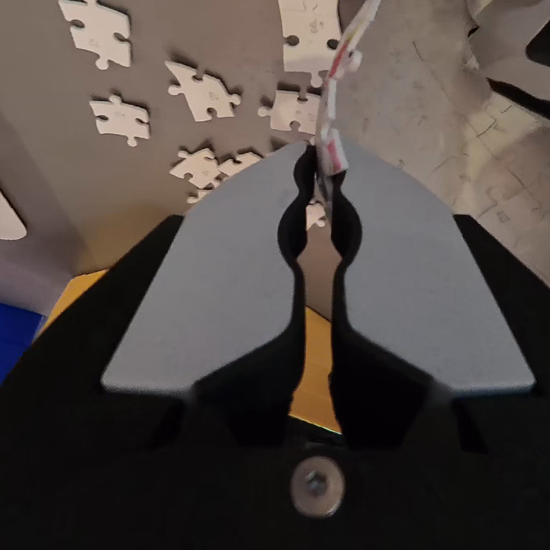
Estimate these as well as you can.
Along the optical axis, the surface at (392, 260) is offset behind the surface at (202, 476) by 26 millimetres.
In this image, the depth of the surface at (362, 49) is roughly 136 millimetres.
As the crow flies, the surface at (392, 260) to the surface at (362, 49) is 91 millimetres.
